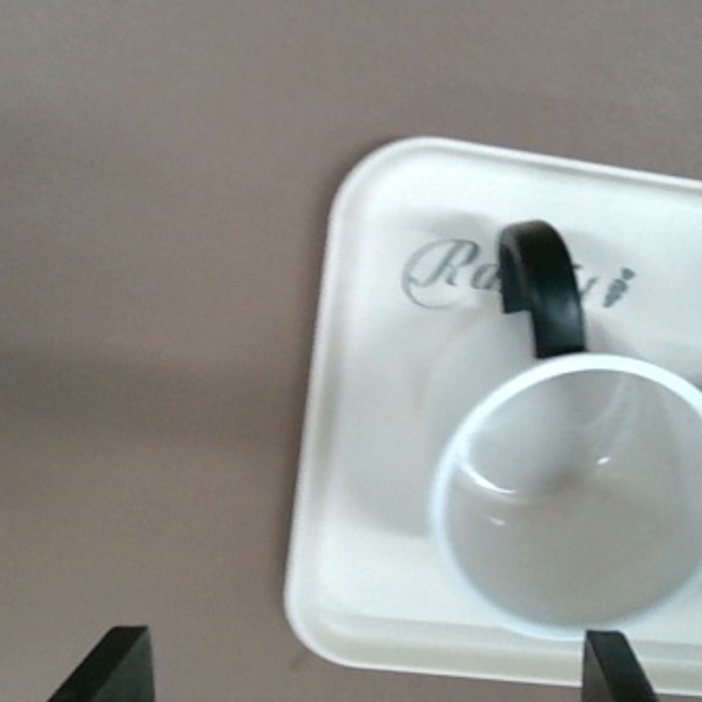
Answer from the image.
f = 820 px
Q1. Moving the cup at pixel x=585, y=489 away from the photo's centre by pulling: which side is the puller on, left or right?
A1. right

Q2. Is a leftward sweep from the image centre the one that risks meeting the cup at pixel x=585, y=489?
A2. no

Q3. If you crop this photo a little at a time from the bottom edge, which of the cup at pixel x=585, y=489 or the black handle at pixel x=539, y=281 gets cut off first?
A3. the cup

